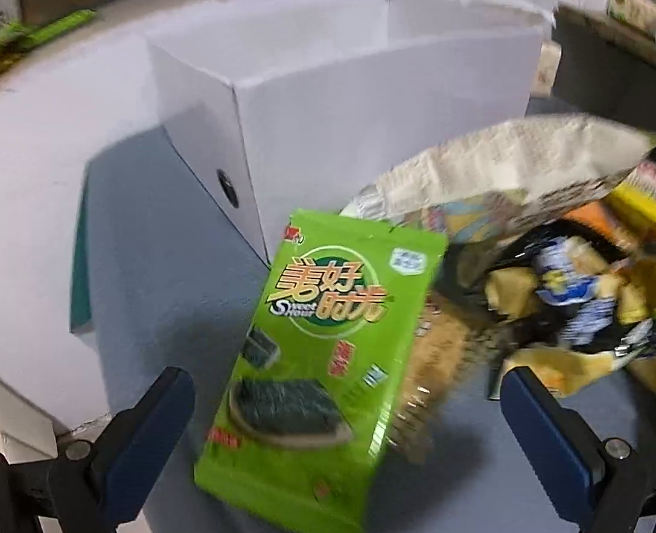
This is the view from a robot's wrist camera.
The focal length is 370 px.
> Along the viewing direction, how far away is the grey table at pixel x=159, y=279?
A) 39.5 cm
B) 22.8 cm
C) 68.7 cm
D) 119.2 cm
B) 22.8 cm
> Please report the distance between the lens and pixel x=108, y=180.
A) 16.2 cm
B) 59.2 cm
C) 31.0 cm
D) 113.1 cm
C) 31.0 cm
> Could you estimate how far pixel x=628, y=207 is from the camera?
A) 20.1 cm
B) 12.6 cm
A) 20.1 cm
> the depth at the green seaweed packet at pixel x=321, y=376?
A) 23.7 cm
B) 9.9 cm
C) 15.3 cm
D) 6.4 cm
C) 15.3 cm
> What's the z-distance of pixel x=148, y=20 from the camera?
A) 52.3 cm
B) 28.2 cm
B) 28.2 cm
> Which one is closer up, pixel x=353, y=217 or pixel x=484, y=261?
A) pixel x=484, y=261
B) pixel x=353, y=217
A) pixel x=484, y=261
